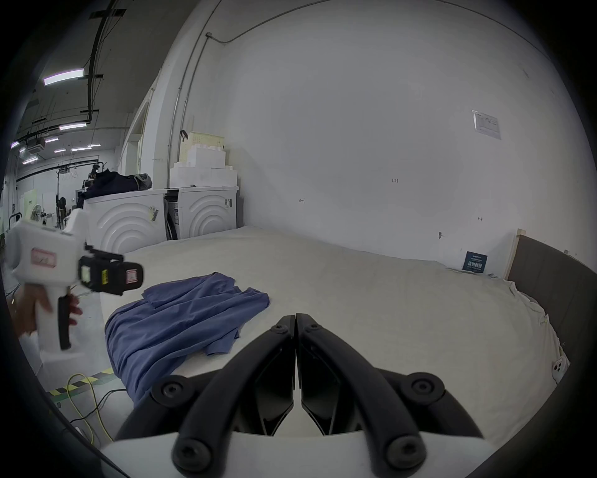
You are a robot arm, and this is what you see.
### Is the distance from the camera to the point at <324, 149> smaller than the distance from the camera to the point at <416, 139>?
no

### From the camera, how far is the point at <234, 337> in cm?
34.6

### How far off is the point at <365, 225> from whoever took this picture in cm?
109.7

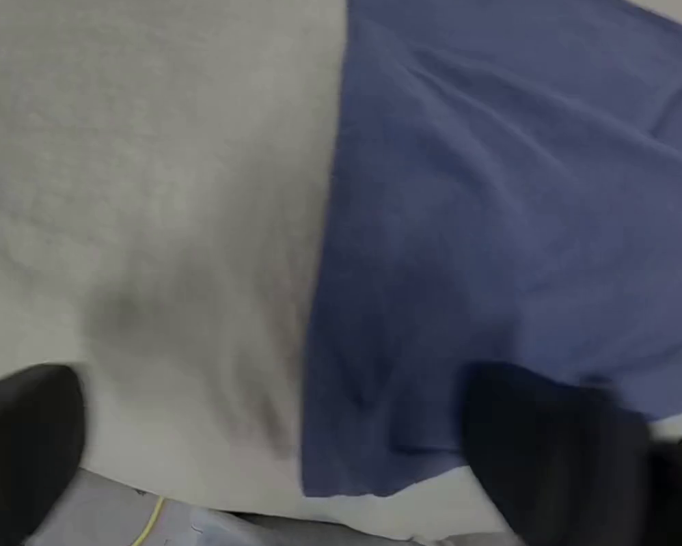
### Is the distance from the camera to the point at <372, 71> smaller than the distance from the camera to the point at <566, 57>?
yes

### From the camera, how far is the point at <205, 278> in cm?
13.8

### How far off is the point at <326, 379> from whoever took this picture in cm?
14.0

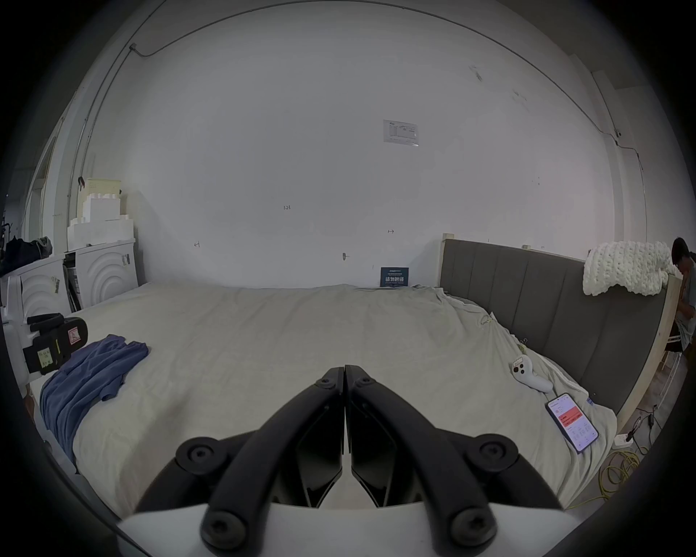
### Is the distance from the camera to the point at <337, 165> smaller than the distance from the camera to the point at <372, 346>?
no

### From the camera, how far is the point at <324, 306> in cm?
85.9

### How far off is the point at <522, 195> from whoever took this picture in cm?
114.9

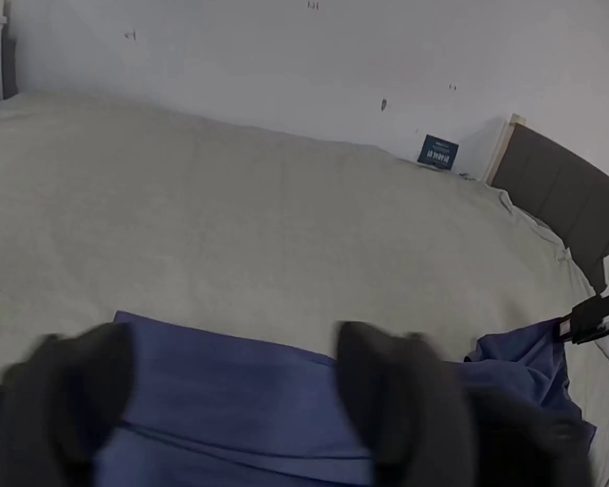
### From the camera, how far is the point at <194, 113> in cm?
95.1

### How far off is the point at <486, 224> from whoever took this picture in cm?
74.8

